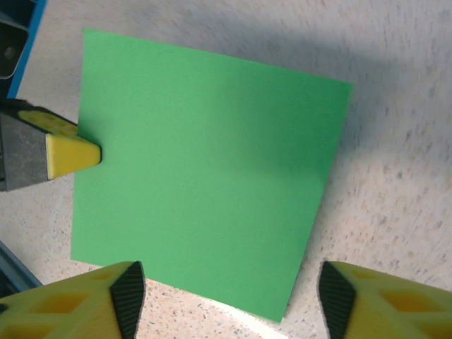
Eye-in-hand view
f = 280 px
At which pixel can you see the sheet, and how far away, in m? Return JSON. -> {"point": [205, 169], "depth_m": 0.211}
